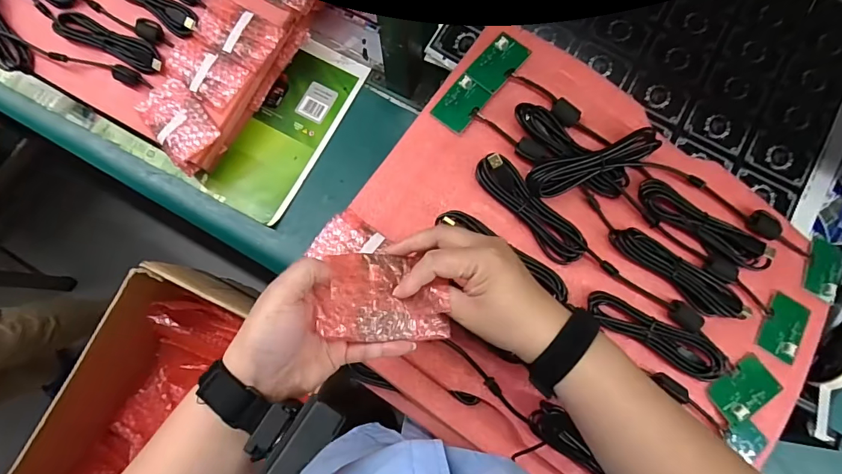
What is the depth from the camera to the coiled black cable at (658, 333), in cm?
45.6
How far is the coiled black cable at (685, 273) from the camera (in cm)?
46.3
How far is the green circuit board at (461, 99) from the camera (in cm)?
50.5
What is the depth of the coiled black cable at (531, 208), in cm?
47.1
